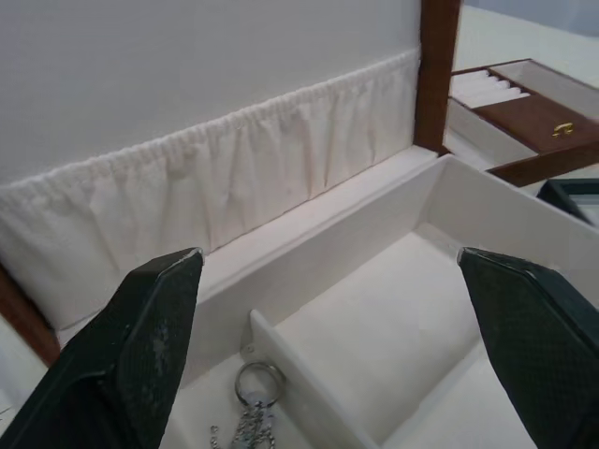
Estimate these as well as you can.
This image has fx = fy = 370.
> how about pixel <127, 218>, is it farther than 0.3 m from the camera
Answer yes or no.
No.
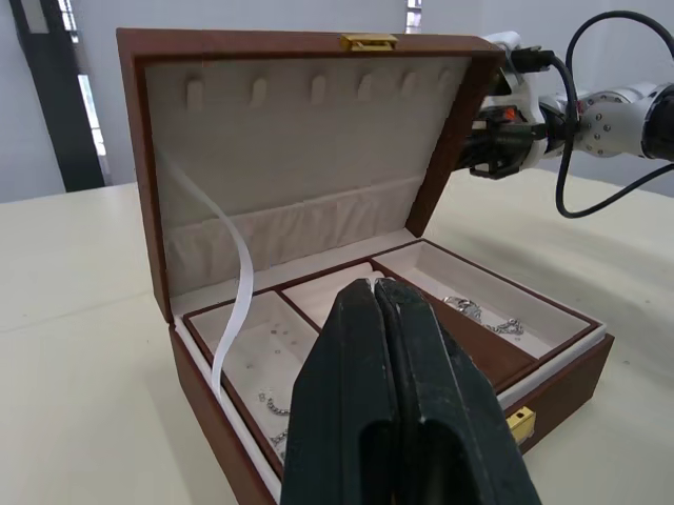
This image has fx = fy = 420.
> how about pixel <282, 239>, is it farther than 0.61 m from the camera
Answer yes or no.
No.
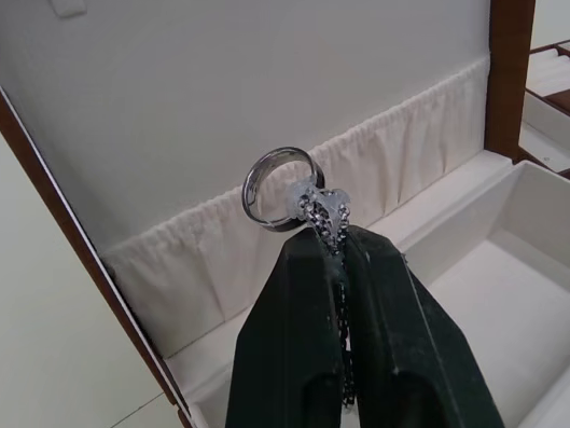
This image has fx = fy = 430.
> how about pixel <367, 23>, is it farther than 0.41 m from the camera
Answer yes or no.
No.
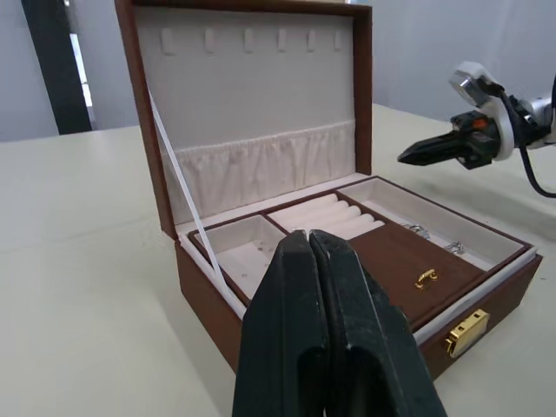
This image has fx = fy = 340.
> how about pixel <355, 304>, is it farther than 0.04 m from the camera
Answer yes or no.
Yes.
